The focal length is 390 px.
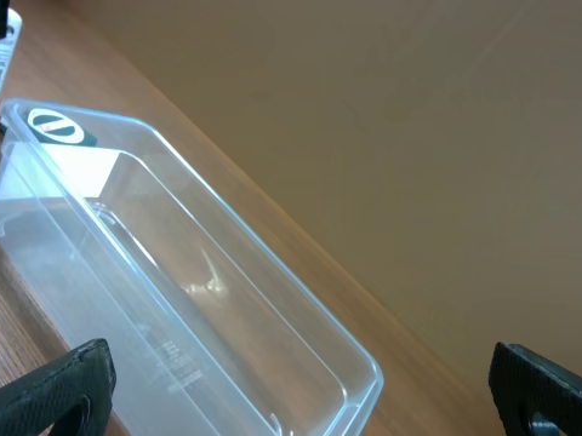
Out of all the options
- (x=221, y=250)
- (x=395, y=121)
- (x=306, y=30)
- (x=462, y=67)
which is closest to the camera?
(x=221, y=250)

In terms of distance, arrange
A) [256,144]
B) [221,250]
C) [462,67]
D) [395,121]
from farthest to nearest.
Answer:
[256,144] → [395,121] → [462,67] → [221,250]

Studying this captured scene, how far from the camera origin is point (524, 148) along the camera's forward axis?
50.0 cm

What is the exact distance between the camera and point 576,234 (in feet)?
1.606

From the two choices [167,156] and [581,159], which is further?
[581,159]

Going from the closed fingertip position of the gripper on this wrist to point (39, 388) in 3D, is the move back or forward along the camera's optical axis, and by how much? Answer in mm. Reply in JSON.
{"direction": "back", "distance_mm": 23}

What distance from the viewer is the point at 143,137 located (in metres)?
0.372

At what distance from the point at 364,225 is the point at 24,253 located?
1.500 ft

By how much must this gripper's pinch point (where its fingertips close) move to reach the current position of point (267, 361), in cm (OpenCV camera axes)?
(-2.7, 10.1, 27.8)

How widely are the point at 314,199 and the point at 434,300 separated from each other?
25.2cm

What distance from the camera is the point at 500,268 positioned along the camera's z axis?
0.542 metres

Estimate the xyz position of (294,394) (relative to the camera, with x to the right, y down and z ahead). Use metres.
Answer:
(0.003, 0.162, 0.361)

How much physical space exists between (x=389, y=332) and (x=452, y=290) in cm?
11.6

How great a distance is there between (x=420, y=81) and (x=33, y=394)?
1.898ft

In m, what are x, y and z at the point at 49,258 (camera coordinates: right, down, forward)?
(-0.169, 0.028, 0.284)

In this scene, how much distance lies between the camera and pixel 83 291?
0.270 m

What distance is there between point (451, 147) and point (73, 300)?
49.0cm

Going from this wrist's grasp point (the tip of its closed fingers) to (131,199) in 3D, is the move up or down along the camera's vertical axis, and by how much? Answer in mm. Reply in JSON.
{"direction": "up", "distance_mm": 53}

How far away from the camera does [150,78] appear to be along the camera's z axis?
0.795 meters

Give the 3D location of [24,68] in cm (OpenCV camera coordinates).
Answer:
(-35.3, -19.9, 53.8)

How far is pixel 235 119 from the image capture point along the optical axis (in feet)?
2.354

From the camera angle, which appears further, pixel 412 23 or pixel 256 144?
pixel 256 144

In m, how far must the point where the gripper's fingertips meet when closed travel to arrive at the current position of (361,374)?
0.210

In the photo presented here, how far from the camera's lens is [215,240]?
352mm

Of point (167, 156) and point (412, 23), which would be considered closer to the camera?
point (167, 156)

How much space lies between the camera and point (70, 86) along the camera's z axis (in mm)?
576

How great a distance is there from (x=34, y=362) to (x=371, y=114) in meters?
0.511
